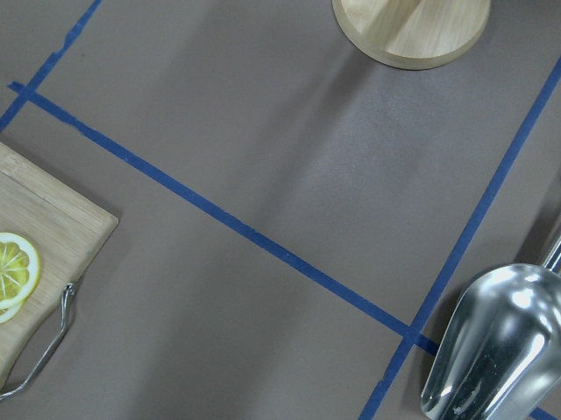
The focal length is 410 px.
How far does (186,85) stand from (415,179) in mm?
223

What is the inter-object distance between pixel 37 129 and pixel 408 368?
381 mm

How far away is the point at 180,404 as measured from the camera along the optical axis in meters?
0.33

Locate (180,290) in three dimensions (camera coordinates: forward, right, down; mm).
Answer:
(339, -85, 68)

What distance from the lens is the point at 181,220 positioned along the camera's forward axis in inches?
13.73

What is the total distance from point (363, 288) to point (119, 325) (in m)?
0.20

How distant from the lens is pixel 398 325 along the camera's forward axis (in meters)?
0.34

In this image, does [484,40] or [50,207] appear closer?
[50,207]

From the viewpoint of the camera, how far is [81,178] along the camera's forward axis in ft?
1.16

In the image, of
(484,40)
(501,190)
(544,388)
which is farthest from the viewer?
(484,40)

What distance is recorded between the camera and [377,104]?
37.0 centimetres

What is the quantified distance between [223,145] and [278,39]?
0.374 ft

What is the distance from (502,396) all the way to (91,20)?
47.6 cm

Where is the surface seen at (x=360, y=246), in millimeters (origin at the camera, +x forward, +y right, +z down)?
(349, 68, 32)

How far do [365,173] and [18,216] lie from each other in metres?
0.29

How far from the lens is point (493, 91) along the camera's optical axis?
0.38 meters

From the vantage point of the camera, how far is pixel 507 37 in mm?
385

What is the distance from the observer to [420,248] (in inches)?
13.77

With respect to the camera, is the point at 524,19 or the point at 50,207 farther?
the point at 524,19

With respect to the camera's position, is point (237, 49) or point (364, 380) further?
point (237, 49)

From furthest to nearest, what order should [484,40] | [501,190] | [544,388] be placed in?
[484,40]
[501,190]
[544,388]

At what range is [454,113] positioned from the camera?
37.1 cm

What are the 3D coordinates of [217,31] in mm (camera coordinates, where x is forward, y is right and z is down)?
(378, -59, -165)
